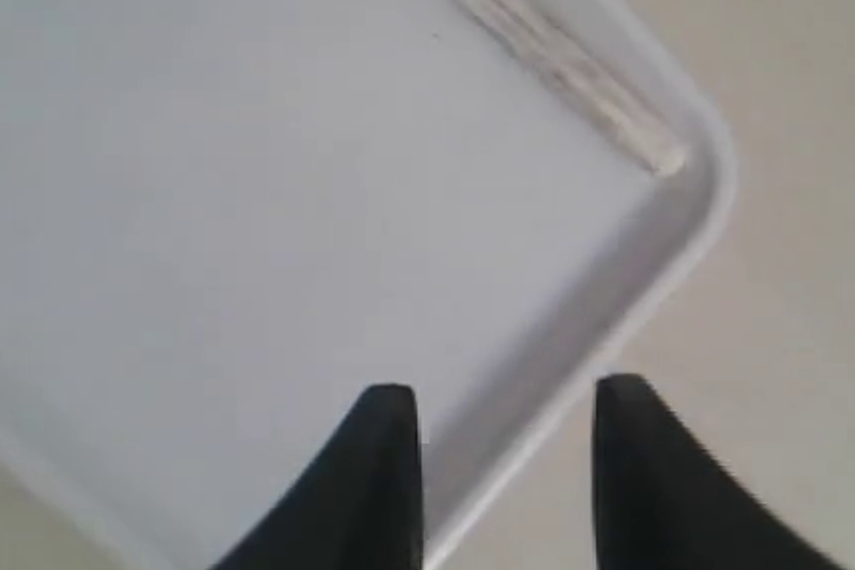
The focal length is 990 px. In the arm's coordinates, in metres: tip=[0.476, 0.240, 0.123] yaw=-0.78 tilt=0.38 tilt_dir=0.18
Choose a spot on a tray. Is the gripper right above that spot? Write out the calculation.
Tray: pixel (201, 177)
Spot straight below the gripper: (361, 274)
Offset right in the image ≈ -0.042 m
Offset up in the image ≈ 0.026 m
Image right, in the arm's axes = (cos(yaw), sin(yaw)) = (cos(-0.78), sin(-0.78)) = (0.711, -0.703)
Image up, in the arm's axes = (-sin(yaw), cos(yaw)) = (0.703, 0.711)
Move = offset right * image right + offset up * image up = -0.042 * (0.711, -0.703) + 0.026 * (0.703, 0.711) = (-0.012, 0.048) m
New position = tip + move = (0.476, 0.240) + (-0.012, 0.048) = (0.464, 0.288) m
Distance to move = sqrt((-0.012)^2 + 0.048^2) = 0.049 m
Lined up (within 0.02 m)? 0.049 >= 0.02, so no
